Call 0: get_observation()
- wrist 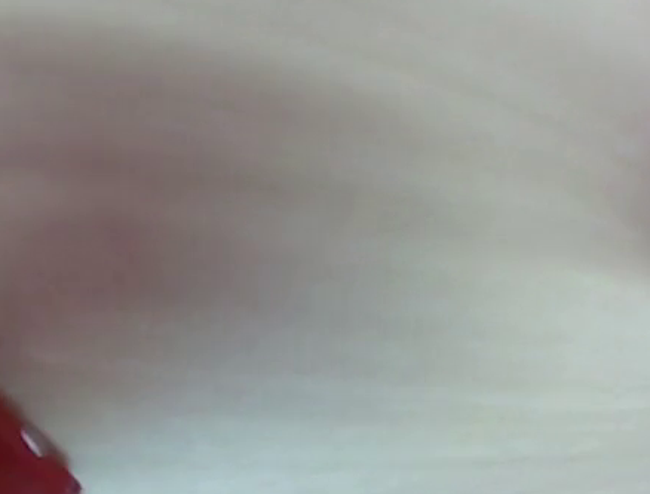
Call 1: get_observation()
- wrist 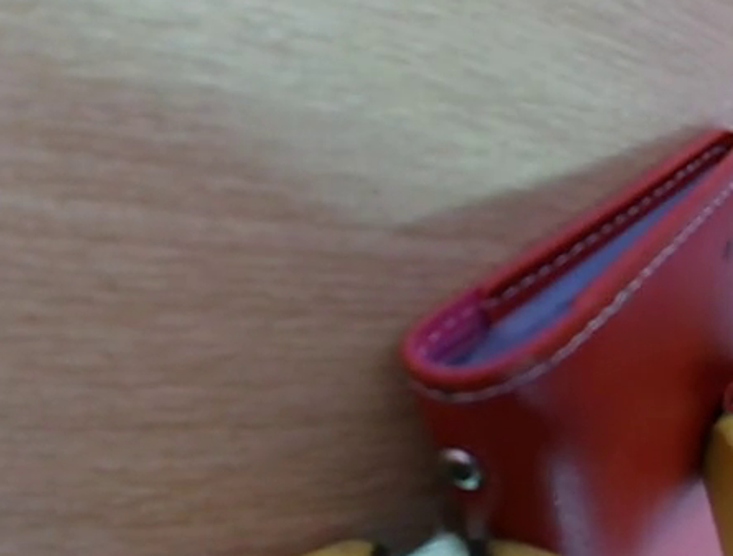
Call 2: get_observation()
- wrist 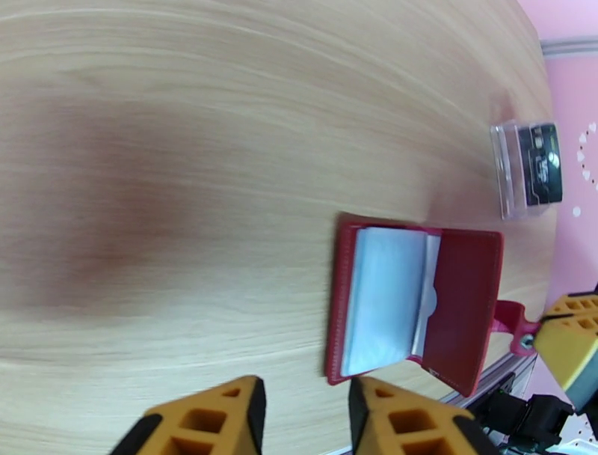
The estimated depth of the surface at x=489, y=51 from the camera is 11.1 inches.
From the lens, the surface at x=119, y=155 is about 4.7 inches away.
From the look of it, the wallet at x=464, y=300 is 7.2 inches from the camera.
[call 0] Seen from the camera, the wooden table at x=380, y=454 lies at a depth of 6.9 inches.
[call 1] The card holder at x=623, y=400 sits 3.4 inches from the camera.
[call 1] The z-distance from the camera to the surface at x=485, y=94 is 3.3 inches.
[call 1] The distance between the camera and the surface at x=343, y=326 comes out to 3.2 inches.
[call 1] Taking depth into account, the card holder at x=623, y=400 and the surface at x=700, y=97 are 2.1 inches apart.
